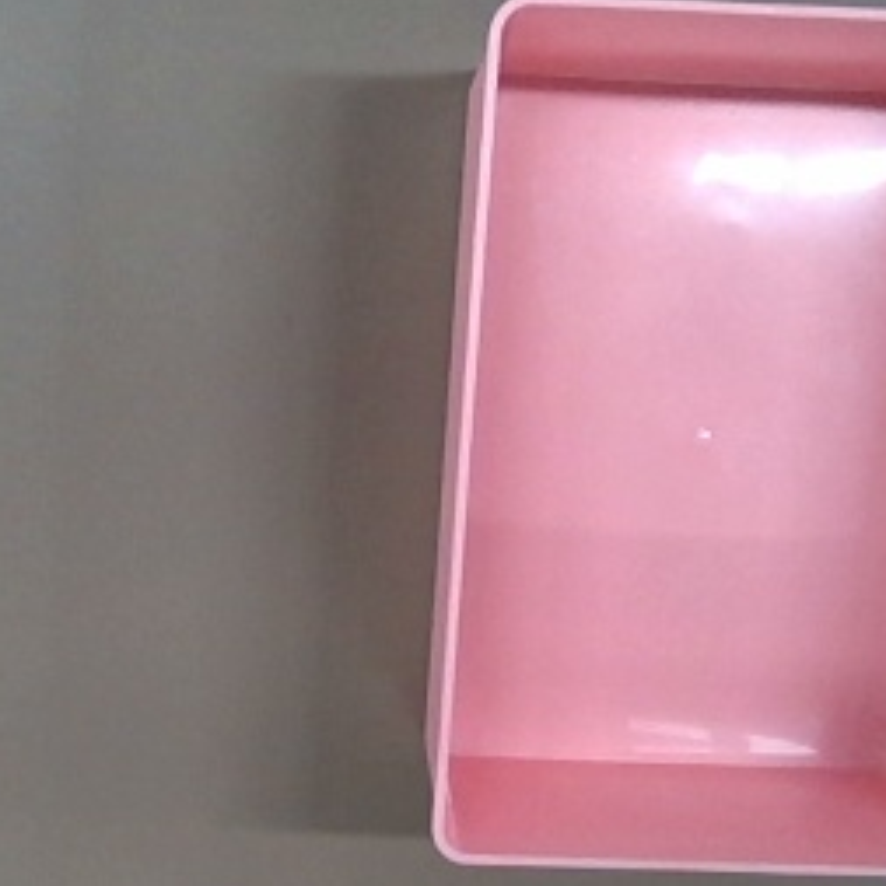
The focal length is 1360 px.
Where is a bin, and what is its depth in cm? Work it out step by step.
Position in the image: (464, 453)
Edge pixels: (770, 874), (822, 11)
Size in the image = √((822 − 770)² + (874 − 11)²) = 865 px
True size ≈ 32.1 cm
Distance from the camera = focal length × true size / size in the image = 1360 × 32.1 / 865 = 50.5 cm
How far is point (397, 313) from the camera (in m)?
0.58
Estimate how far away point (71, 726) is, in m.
0.62
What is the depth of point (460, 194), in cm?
57.2
